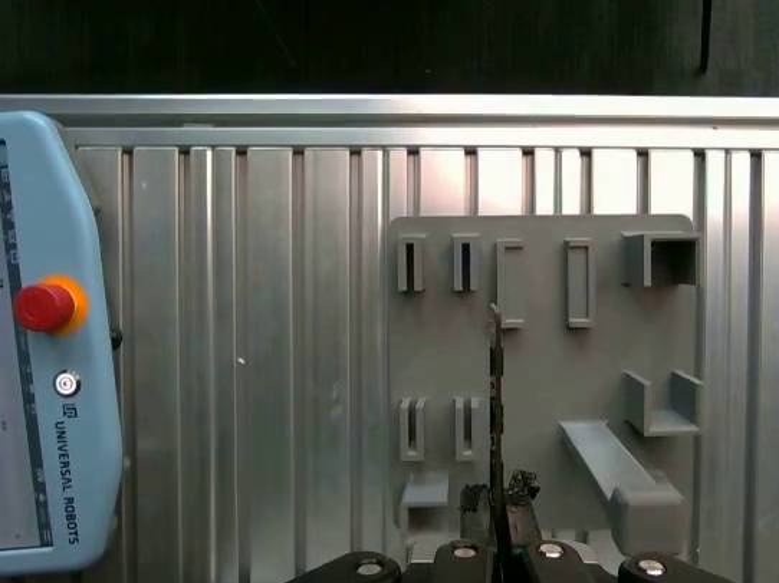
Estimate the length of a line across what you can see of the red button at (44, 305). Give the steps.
Physical size ≈ 2.9 cm
Opposite edges: (44, 283), (44, 332)
Apparent size = 332 - 283 = 49 px
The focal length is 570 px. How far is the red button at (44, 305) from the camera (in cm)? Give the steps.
Distance from the camera = focal length × physical size / apparent size = 570 × 2.9 / 49 = 33.7 cm
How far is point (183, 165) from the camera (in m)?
0.394
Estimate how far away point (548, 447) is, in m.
0.389
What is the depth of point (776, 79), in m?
1.195
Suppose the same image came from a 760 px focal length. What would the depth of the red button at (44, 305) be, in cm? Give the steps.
Distance from the camera = focal length × physical size / apparent size = 760 × 2.9 / 49 = 45.0 cm
